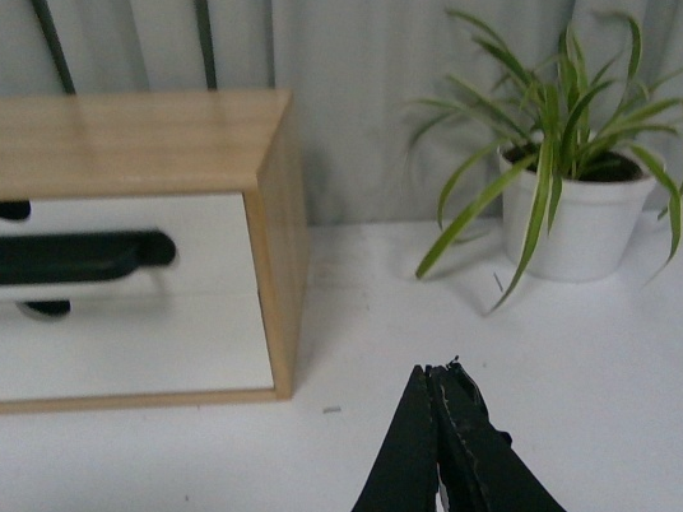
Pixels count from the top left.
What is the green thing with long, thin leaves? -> It looks like a spider plant.
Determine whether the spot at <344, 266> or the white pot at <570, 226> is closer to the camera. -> the white pot at <570, 226>
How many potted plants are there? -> There is one potted plant.
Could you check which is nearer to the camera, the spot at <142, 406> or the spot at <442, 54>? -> the spot at <142, 406>
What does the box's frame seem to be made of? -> Light-coloured wood.
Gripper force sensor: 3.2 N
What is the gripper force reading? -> The gripper force sensor reads 3.2 N.
